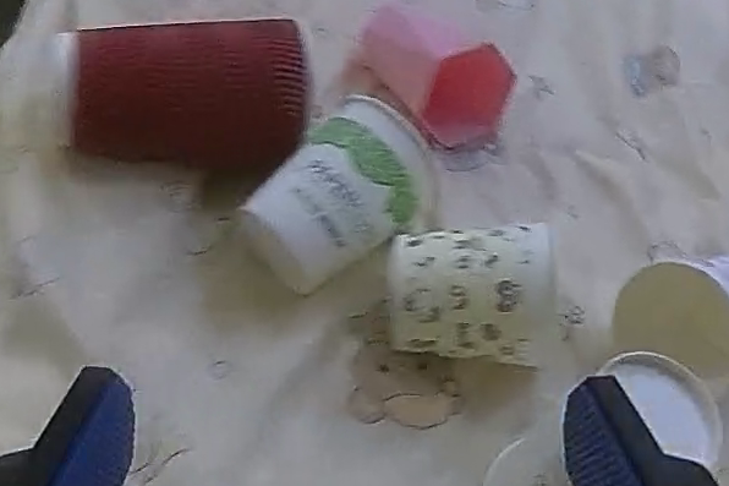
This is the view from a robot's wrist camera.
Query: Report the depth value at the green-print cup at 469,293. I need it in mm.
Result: 311 mm or so.
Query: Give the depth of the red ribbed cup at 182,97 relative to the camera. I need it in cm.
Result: 36.0 cm, roughly.
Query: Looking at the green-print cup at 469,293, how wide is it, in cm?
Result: Just about 7.2 cm.
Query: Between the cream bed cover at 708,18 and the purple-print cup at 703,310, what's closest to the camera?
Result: Should be the purple-print cup.
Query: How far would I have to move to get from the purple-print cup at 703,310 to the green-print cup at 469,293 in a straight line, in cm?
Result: I'd say 10.6 cm.
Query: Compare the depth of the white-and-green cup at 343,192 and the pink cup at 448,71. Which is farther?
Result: I'd go with the pink cup.
